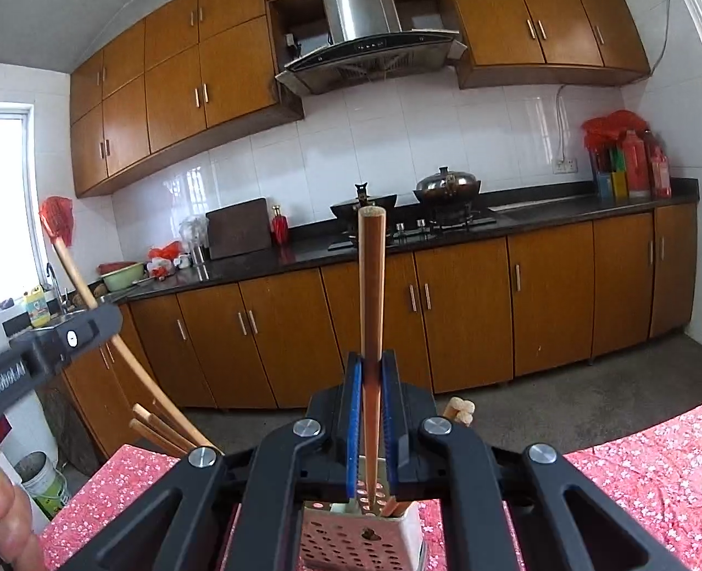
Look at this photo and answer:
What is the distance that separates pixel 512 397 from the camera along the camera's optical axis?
4.414 ft

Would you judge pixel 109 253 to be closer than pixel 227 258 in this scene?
No

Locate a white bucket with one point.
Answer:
(43,485)

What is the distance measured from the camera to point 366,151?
1.751 meters

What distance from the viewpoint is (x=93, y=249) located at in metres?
1.902

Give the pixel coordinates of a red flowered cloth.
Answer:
(675,480)

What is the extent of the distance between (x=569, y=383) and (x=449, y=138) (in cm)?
139.9

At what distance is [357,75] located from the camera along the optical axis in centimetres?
149.5

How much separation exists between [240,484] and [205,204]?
2187mm

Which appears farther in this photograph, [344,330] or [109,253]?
[109,253]

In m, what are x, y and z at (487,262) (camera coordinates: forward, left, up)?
(1.266, -0.538, 0.088)

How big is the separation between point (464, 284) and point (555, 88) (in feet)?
4.483

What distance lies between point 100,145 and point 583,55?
9.198 ft

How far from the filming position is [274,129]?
1.790 meters

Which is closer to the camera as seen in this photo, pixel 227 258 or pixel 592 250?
pixel 592 250

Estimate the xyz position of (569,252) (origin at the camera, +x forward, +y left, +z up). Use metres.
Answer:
(1.196, -0.903, 0.133)

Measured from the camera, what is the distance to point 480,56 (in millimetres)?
1201

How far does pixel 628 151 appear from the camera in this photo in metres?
1.193

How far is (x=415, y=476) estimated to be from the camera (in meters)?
0.067
